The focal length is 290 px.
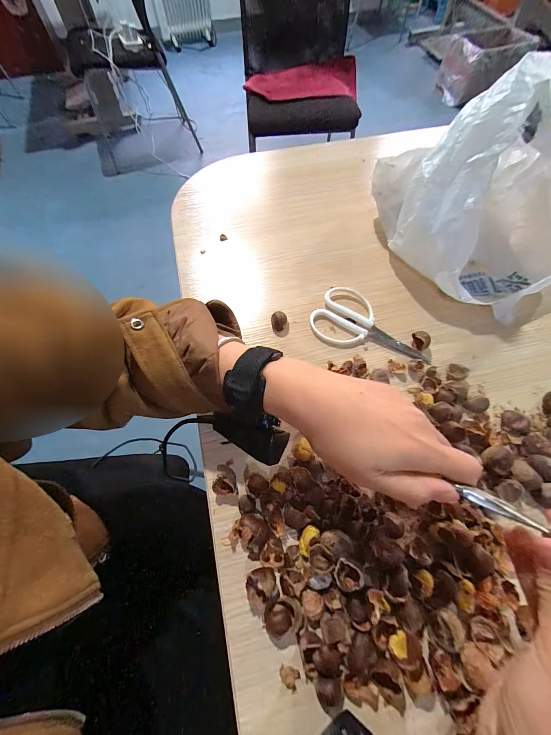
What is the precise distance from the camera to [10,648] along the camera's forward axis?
171 mm

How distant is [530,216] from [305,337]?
0.356 m

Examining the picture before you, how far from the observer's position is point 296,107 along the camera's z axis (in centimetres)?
109.1

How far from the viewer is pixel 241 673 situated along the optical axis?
0.221 m

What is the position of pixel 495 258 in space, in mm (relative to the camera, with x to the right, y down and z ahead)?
(330, -163, 429)

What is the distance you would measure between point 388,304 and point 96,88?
227.0cm

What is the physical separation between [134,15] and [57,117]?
828 mm

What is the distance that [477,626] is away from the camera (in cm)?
22.4

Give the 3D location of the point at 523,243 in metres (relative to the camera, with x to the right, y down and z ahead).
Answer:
(0.345, -0.172, 0.397)

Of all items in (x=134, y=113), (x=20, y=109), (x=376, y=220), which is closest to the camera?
(x=376, y=220)

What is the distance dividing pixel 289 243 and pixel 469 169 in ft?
0.718

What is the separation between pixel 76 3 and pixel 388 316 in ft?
8.105

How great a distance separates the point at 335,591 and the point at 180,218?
1.619ft

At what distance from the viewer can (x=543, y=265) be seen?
387 mm

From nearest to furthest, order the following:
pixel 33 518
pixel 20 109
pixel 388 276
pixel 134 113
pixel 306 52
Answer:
pixel 33 518, pixel 388 276, pixel 306 52, pixel 134 113, pixel 20 109

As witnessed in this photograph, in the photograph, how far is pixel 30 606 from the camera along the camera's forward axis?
0.182 m

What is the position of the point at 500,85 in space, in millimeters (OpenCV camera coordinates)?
(224, -282, 285)

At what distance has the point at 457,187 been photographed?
30.8 centimetres

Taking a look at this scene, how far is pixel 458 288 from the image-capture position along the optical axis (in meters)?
0.339

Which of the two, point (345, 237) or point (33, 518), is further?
point (345, 237)

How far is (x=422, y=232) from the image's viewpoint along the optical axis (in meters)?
0.335

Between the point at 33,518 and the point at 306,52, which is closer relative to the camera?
the point at 33,518

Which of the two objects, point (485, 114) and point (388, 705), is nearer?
point (388, 705)
